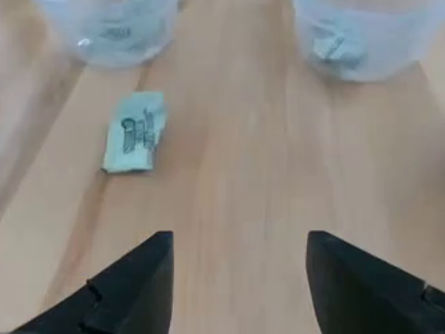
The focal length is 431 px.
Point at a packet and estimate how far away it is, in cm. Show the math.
Pixel: (136, 132)
Edge pixels: (107, 127), (161, 136)
Size in the image = sqrt((161 - 107)^2 + (136 - 127)^2) = 55 px
Actual size: about 3.3 cm
Depth = focal length * actual size / size in the image = 431 * 3.3 / 55 = 25.9 cm
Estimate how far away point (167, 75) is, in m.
0.295
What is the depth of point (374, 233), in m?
0.197
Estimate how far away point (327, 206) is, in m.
0.209
